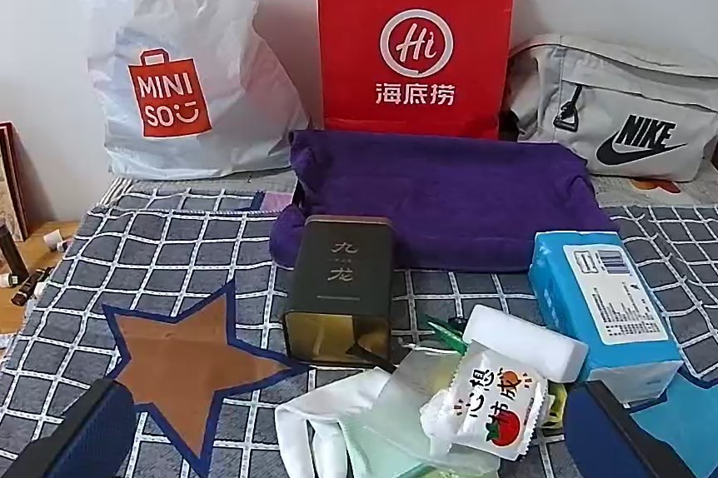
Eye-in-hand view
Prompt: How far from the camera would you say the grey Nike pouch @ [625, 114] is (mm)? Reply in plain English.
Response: The grey Nike pouch @ [625, 114] lies at roughly 586 mm from the camera.

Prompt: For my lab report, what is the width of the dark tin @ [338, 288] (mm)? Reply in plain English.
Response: The dark tin @ [338, 288] is roughly 80 mm across.

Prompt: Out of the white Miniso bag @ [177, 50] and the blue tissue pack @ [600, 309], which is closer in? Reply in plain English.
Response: Checking the white Miniso bag @ [177, 50] against the blue tissue pack @ [600, 309], the one with less depth is the blue tissue pack.

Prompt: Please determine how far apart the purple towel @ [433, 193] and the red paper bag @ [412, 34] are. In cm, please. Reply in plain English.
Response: A string stretched from the purple towel @ [433, 193] to the red paper bag @ [412, 34] would measure 18.8 cm.

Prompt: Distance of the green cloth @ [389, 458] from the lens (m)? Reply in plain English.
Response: The green cloth @ [389, 458] has a depth from the camera of 0.305 m.

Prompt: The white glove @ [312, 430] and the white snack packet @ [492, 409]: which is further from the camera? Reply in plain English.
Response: Of the two, the white glove @ [312, 430] and the white snack packet @ [492, 409], the farther is the white glove.

